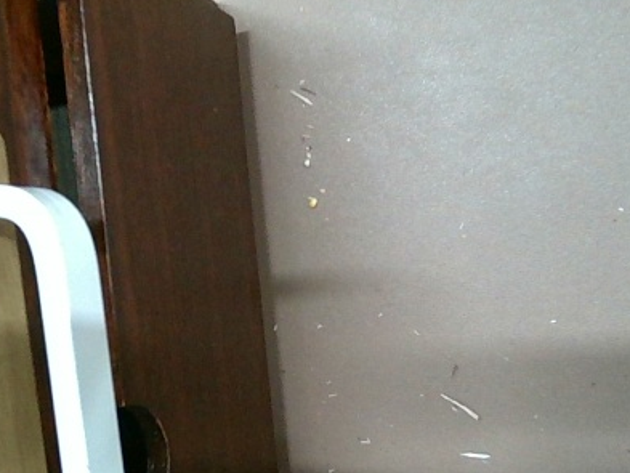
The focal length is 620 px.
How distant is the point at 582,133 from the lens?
0.766ft

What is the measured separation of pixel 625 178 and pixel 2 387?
21.2 cm

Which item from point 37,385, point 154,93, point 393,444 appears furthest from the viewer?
point 393,444

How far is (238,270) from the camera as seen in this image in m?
0.249

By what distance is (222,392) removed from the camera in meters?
0.228

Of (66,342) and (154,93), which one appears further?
(154,93)

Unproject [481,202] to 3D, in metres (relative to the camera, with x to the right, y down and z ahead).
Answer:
(0.063, -0.013, 0.246)

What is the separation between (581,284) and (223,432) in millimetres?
142

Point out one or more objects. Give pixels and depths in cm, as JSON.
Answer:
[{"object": "white handle", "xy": [79, 367], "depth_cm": 13.2}]

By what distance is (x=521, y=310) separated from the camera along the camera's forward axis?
0.243 metres

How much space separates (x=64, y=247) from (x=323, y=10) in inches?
6.82

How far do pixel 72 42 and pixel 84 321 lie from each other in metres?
0.085

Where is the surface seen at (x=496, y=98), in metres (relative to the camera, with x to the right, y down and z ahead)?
(0.067, -0.051, 0.243)

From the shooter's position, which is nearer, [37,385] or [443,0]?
[37,385]

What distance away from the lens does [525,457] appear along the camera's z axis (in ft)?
0.800

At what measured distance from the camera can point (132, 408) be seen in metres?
0.176

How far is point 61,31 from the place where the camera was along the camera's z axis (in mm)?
175

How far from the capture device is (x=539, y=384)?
0.241 meters
